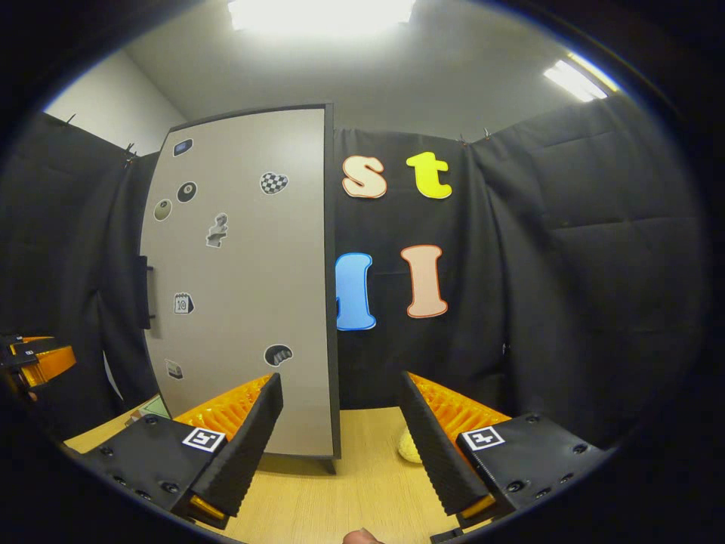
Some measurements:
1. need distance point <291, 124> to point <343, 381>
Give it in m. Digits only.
0.895
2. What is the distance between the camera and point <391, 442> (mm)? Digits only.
485
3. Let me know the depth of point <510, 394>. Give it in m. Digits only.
0.672
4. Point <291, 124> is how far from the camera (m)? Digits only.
0.372
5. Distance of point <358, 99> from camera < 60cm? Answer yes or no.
no
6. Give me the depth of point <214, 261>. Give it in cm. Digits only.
34.1
